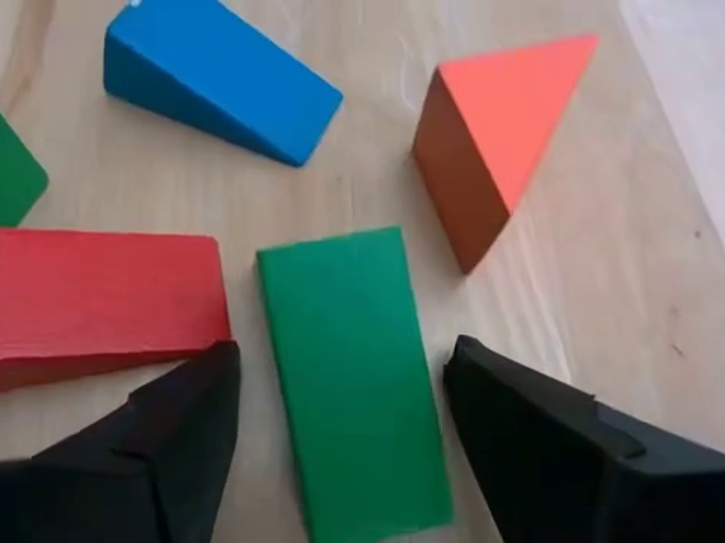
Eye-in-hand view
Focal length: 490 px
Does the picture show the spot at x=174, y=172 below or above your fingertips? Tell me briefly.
In the picture, the spot at x=174, y=172 is above the fingertips.
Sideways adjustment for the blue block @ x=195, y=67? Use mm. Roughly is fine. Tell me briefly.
Estimate: 36 millimeters to the left.
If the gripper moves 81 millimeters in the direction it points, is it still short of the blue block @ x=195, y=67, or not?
No
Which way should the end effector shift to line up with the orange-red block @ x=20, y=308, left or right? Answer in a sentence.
I'd say left.
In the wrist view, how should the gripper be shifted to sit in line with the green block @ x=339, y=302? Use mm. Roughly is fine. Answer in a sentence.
Adjust 3 millimeters to the left and 19 millimeters up.
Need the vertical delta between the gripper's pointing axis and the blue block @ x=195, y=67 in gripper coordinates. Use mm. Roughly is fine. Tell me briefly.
Estimate: 61 millimeters up.
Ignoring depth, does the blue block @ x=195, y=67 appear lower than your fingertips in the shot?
No.
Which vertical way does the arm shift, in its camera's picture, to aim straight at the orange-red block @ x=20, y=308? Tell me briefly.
Up, in its own frame.
